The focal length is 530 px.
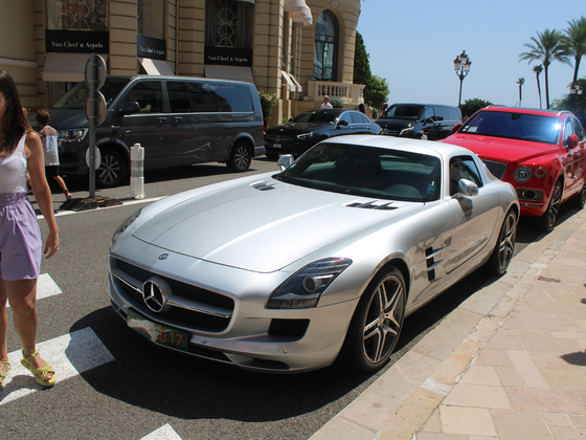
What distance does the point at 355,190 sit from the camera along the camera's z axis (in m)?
4.48

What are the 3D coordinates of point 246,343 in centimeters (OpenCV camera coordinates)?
(-26, 68, 295)

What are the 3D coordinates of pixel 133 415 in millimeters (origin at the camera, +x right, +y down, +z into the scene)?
(-862, 1054, 2884)

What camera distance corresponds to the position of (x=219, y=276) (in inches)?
118

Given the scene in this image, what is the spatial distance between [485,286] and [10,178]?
175 inches

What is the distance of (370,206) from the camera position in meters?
4.05

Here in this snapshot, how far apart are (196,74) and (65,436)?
70.5 ft

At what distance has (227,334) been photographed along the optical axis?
9.71 ft

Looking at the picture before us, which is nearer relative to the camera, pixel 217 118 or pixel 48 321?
pixel 48 321

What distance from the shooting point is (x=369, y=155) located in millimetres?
4768

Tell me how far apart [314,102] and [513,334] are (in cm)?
3078

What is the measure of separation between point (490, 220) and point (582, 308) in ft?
3.68

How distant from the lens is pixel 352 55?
38.4 metres

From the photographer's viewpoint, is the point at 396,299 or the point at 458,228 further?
the point at 458,228

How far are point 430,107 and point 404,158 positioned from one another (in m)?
15.9

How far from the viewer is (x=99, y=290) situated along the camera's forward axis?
184 inches

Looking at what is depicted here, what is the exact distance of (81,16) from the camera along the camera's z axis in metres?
18.4

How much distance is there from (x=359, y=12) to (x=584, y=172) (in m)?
31.7

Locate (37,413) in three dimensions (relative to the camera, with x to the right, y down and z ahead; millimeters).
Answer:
(-1366, 1031, 2856)

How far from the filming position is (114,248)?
11.9 feet

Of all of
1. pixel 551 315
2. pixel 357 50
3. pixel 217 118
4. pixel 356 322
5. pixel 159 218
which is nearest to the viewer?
pixel 356 322

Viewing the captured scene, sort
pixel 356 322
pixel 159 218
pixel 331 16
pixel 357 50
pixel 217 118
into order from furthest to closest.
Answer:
pixel 357 50, pixel 331 16, pixel 217 118, pixel 159 218, pixel 356 322

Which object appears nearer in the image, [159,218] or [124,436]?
[124,436]
